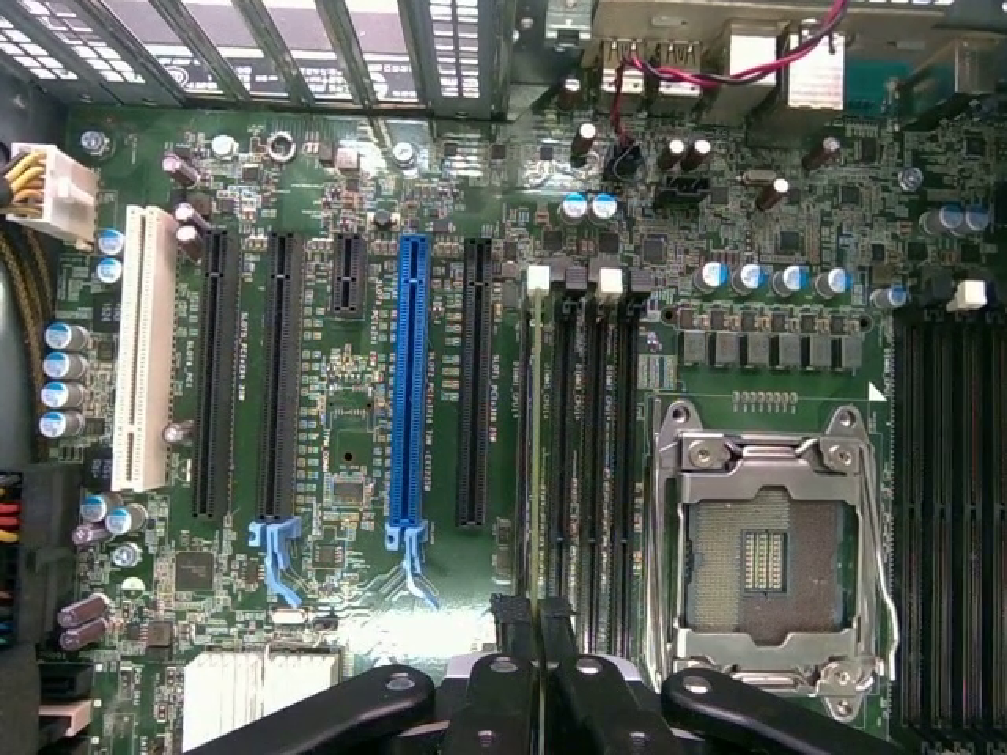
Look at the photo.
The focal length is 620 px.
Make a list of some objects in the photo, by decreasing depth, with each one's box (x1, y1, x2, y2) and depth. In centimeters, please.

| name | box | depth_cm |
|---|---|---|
| black PCIe slot | [456, 239, 492, 527] | 20.0 |
| cylindrical capacitor | [813, 267, 848, 299] | 19.9 |
| cylindrical capacitor | [771, 266, 807, 297] | 19.9 |
| cylindrical capacitor | [732, 263, 763, 296] | 19.9 |
| cylindrical capacitor | [692, 261, 729, 294] | 19.9 |
| black PCIe slot | [258, 231, 304, 519] | 19.8 |
| cylindrical capacitor | [802, 137, 842, 171] | 19.7 |
| cylindrical capacitor | [559, 193, 588, 225] | 19.6 |
| cylindrical capacitor | [755, 178, 790, 212] | 19.6 |
| cylindrical capacitor | [681, 138, 711, 171] | 19.5 |
| black PCIe slot | [192, 230, 241, 519] | 19.4 |
| cylindrical capacitor | [162, 153, 200, 189] | 19.0 |
| cylindrical capacitor | [44, 322, 90, 352] | 19.0 |
| cylindrical capacitor | [57, 591, 110, 628] | 19.0 |
| cylindrical capacitor | [58, 617, 112, 651] | 18.9 |
| cylindrical capacitor | [42, 352, 88, 381] | 18.9 |
| cylindrical capacitor | [41, 381, 88, 411] | 18.9 |
| cylindrical capacitor | [105, 503, 148, 536] | 18.8 |
| cylindrical capacitor | [38, 411, 85, 439] | 18.8 |
| white PCI slot | [112, 206, 178, 492] | 18.7 |

